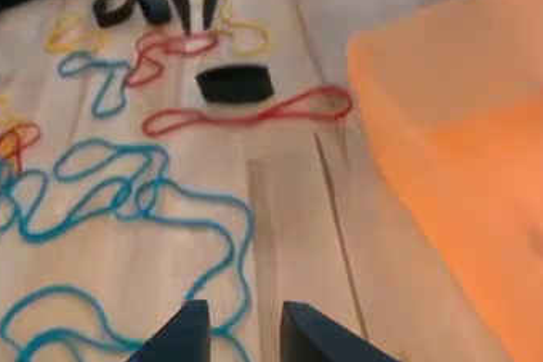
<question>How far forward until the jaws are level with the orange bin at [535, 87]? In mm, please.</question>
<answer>approx. 203 mm</answer>
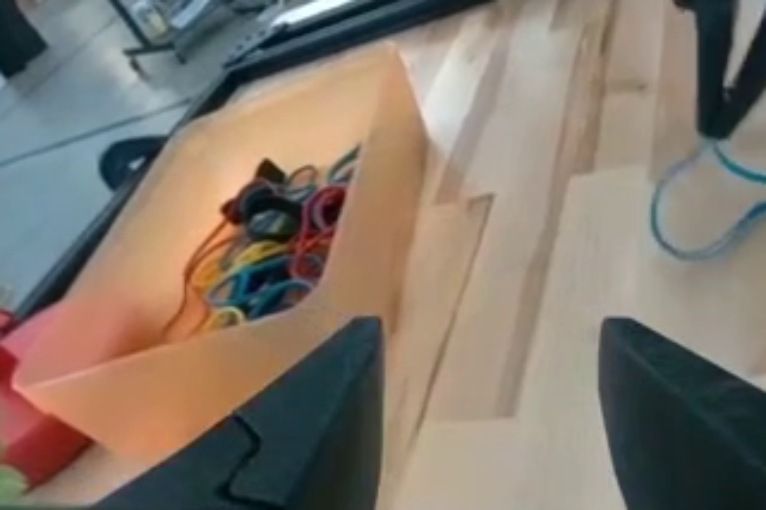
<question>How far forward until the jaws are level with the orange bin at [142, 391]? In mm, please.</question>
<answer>approx. 215 mm</answer>
